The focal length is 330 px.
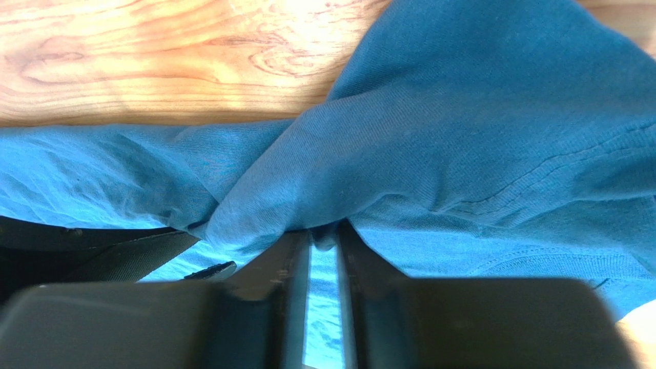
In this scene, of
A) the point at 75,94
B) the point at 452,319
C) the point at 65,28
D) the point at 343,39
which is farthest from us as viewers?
the point at 75,94

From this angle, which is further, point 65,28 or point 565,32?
point 65,28

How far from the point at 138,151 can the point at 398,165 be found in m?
0.139

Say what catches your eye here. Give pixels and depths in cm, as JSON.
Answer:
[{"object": "narrow slit", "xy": [323, 231], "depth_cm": 13.1}, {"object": "teal t-shirt", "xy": [462, 115], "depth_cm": 9.7}]

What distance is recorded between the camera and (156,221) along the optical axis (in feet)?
0.665

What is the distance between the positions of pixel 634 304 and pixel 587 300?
7.50 inches

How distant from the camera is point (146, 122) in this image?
162 mm

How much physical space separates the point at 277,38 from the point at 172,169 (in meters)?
0.100

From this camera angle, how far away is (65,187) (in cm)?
22.4

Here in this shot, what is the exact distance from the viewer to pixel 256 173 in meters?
0.132

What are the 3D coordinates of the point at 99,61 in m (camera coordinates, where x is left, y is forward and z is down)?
(0.095, 0.139, -0.052)

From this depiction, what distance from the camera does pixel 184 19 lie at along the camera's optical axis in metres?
0.114

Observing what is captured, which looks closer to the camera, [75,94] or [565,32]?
[565,32]

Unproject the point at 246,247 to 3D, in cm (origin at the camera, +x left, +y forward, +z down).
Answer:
(3.6, 15.5, 3.0)

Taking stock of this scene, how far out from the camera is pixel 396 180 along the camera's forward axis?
110 mm

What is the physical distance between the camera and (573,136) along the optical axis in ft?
0.293

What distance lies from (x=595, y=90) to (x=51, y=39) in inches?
7.70

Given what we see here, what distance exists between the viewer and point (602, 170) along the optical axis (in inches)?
3.75
